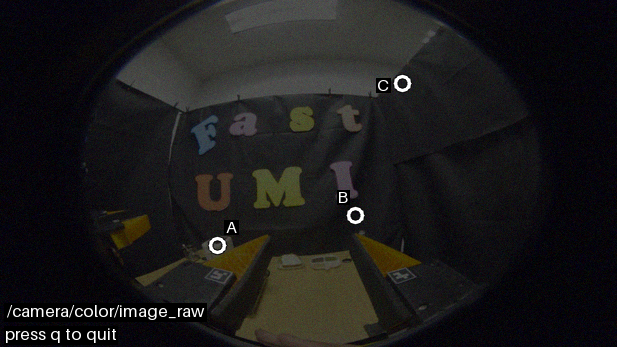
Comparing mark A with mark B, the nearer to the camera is mark A.
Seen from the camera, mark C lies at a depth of 76.5 cm.
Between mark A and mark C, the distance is 165.4 cm.
